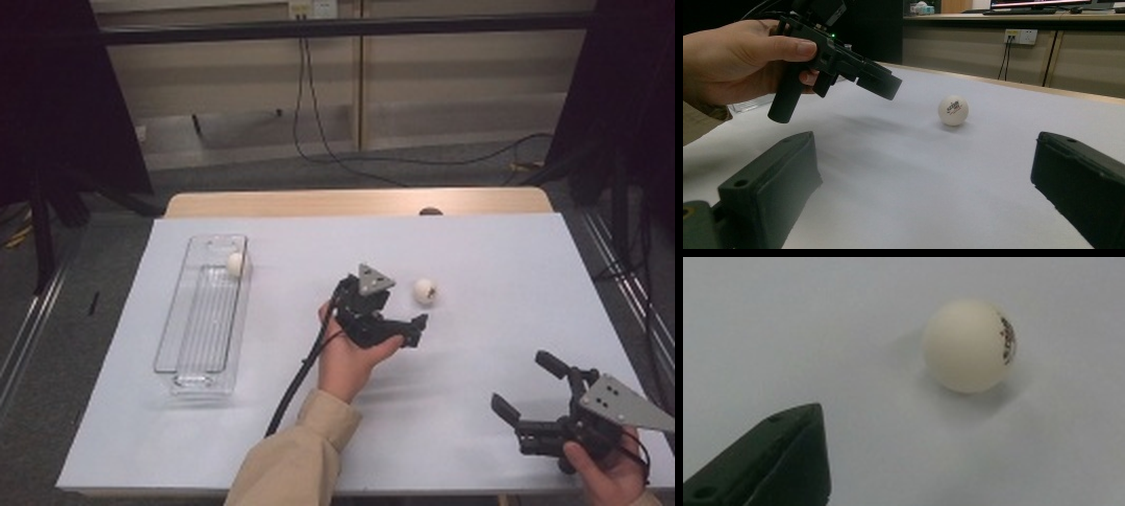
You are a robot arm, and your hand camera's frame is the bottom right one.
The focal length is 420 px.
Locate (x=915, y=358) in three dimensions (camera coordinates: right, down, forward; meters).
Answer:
(0.006, -0.011, 0.200)

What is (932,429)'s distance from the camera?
17.4cm

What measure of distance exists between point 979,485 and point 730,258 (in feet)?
0.598

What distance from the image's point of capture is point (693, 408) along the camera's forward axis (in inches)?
7.02

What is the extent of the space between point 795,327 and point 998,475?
4.71 inches

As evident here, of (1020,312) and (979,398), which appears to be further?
(1020,312)

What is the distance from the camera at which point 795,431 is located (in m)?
0.076

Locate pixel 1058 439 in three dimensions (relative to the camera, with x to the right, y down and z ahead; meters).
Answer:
(0.066, 0.025, 0.171)

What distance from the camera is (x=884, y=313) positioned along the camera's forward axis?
0.221 m

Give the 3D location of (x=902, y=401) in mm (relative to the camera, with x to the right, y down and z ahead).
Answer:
(0, 8, 183)

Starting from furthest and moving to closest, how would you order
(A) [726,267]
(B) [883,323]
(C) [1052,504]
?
(A) [726,267] > (B) [883,323] > (C) [1052,504]

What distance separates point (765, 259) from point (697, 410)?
0.103 m

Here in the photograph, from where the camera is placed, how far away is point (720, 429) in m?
0.172

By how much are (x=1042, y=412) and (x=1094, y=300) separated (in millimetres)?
98

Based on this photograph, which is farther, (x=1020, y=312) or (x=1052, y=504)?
(x=1020, y=312)

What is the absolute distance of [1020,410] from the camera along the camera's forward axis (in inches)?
7.13

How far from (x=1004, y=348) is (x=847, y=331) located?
0.270 feet

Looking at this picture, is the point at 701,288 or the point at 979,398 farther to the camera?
the point at 701,288

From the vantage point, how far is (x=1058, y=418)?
0.586 ft

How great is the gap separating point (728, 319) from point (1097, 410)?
17.8 cm

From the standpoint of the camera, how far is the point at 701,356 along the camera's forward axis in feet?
0.645

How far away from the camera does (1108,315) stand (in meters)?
0.228

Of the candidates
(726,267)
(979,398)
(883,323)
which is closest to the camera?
(979,398)
